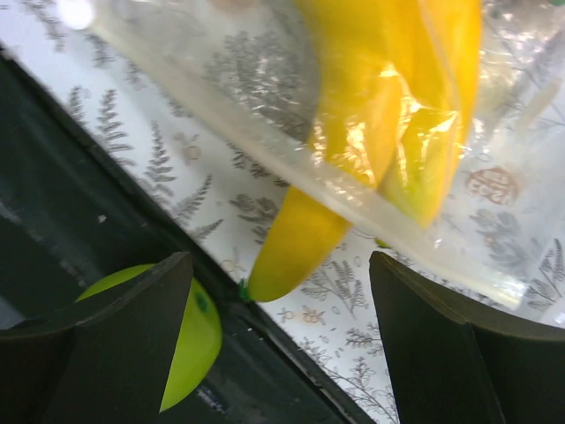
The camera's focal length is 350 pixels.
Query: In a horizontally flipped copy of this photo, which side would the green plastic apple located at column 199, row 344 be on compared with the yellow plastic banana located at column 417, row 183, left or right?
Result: right
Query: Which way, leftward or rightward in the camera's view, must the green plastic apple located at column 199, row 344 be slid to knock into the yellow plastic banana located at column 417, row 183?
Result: rightward
